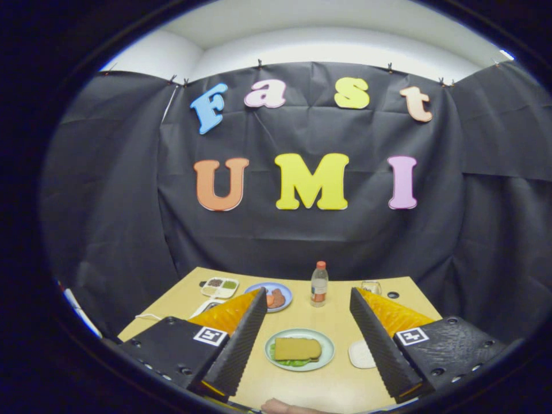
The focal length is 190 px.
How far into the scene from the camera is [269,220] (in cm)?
95.2

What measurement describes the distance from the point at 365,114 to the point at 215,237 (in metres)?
1.114

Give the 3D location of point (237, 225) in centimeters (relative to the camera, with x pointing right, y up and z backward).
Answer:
(-20.8, -11.2, -97.6)

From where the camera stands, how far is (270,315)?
58.2 centimetres

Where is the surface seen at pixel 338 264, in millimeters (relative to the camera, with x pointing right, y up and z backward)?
(325, -353, -903)

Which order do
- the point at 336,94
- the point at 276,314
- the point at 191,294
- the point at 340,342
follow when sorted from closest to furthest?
the point at 340,342, the point at 276,314, the point at 191,294, the point at 336,94

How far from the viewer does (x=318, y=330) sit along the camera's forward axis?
0.476 meters

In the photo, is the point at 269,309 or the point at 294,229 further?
the point at 294,229

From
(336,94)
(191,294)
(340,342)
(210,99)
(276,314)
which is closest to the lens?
(340,342)

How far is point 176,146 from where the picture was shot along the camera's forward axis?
0.939 metres

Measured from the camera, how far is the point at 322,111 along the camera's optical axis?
2.668 ft

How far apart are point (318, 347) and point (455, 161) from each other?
1174 millimetres

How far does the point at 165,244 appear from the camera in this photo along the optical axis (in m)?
0.990

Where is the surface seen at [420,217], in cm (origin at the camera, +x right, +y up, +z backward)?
(74.9, -5.9, -75.8)

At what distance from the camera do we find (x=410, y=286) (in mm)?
608

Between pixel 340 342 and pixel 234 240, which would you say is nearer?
pixel 340 342

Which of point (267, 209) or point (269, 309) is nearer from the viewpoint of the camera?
point (269, 309)

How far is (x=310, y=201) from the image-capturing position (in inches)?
35.43

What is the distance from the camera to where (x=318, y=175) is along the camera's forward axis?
87.1 cm

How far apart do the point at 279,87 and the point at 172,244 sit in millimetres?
1231

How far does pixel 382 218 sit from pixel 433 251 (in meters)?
0.422

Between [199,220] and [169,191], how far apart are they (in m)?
0.285

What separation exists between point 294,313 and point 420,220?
819 millimetres
